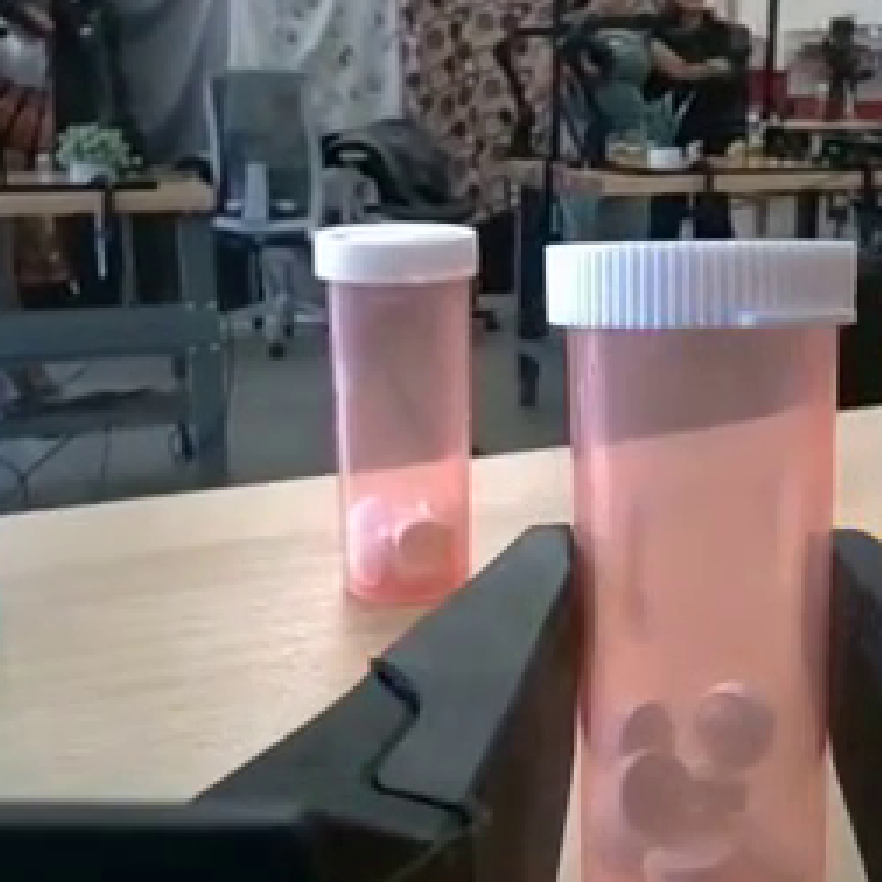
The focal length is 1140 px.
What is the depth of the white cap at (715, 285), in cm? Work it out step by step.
Actual size ≈ 2.6 cm
Opposite edges: (547, 285), (852, 285)
Apparent size = 852 - 547 = 305 px
Distance from the camera = focal length * actual size / apparent size = 1140 * 2.6 / 305 = 9.7 cm
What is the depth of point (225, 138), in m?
3.510
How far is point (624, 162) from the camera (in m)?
3.164
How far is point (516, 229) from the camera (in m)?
3.666
